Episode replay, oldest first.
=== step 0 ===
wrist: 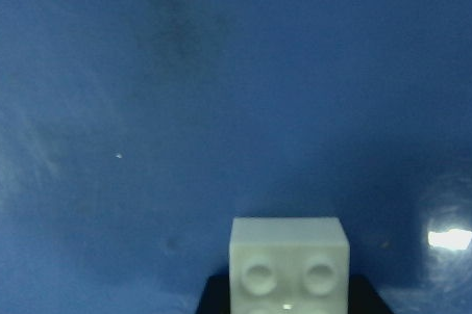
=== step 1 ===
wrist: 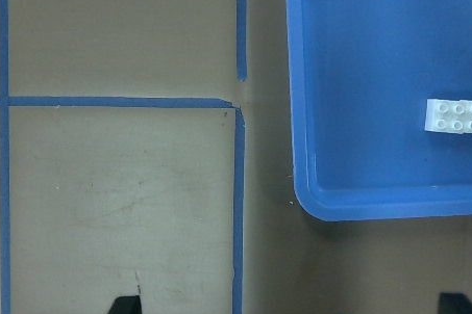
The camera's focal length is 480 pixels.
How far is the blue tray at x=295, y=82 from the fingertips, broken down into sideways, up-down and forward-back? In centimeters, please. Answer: Head 2.4 centimetres right, 6.5 centimetres up and 31.3 centimetres forward.
